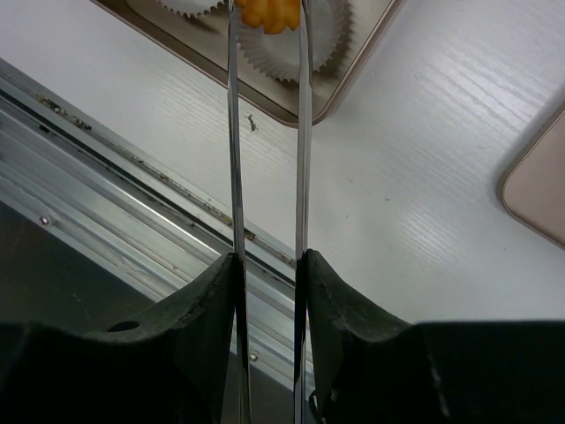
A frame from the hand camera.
Comparing how far the surface at (14, 81) and the surface at (546, 98) are from the camera, the nearer is the surface at (546, 98).
The depth of the surface at (67, 100) is 290 mm.
The photo places the surface at (346, 267) at a depth of 284 mm.
